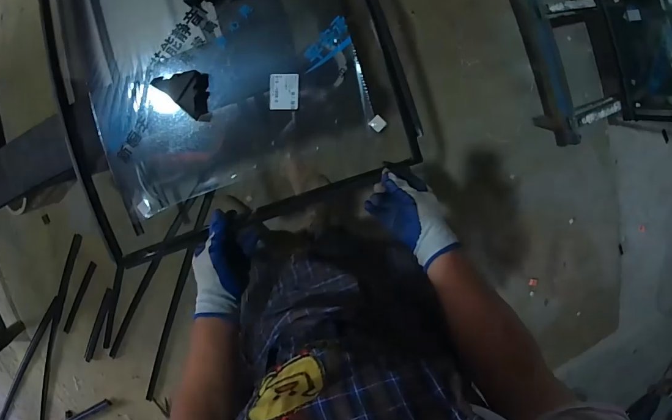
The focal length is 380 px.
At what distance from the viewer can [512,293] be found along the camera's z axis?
1427mm

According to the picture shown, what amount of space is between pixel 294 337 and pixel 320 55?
1.263ft

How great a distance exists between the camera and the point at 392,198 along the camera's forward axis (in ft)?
1.805

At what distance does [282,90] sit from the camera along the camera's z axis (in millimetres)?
503

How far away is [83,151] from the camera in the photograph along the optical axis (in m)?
0.509

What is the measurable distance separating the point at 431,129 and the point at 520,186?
43.2cm

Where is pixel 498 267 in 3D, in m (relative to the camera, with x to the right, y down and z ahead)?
(0.649, 0.231, 1.396)

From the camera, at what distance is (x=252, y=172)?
119.6cm

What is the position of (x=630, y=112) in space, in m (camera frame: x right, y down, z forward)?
(1.098, -0.362, 1.054)

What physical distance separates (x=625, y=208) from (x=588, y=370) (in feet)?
3.308

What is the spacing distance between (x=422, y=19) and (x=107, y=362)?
1902 mm

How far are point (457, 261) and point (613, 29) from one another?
1.232 m

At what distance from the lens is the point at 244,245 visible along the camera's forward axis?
56.7 cm

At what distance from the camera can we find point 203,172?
3.817 feet

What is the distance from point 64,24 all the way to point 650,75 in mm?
2142

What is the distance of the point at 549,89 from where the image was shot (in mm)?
1100

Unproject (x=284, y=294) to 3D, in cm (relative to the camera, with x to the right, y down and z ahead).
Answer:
(-7.8, 12.8, 55.9)

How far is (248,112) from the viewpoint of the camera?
108.6 centimetres
